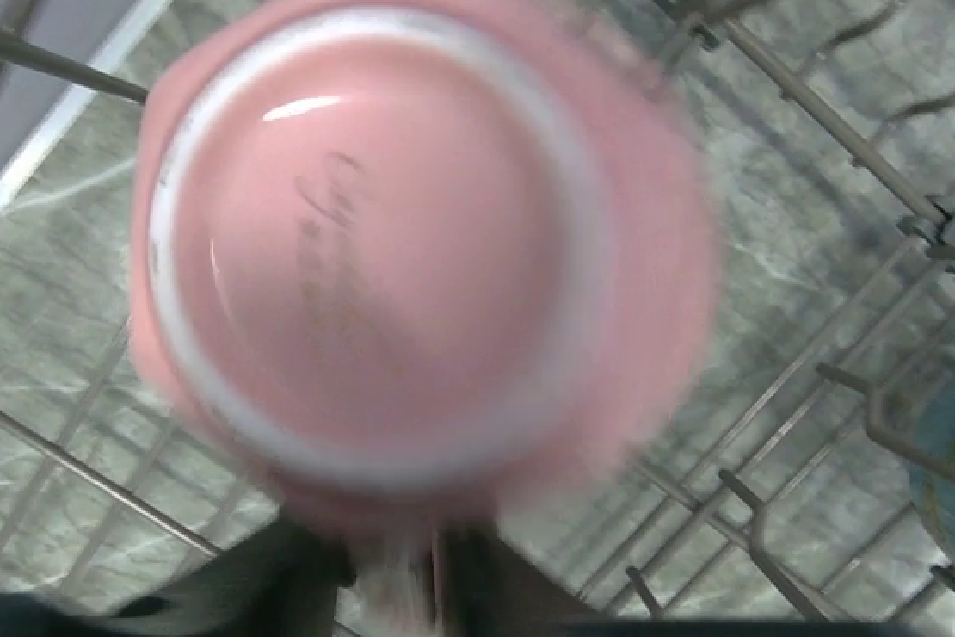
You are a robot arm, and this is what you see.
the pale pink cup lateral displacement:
Right by 7 mm.
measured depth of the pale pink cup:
102 mm.
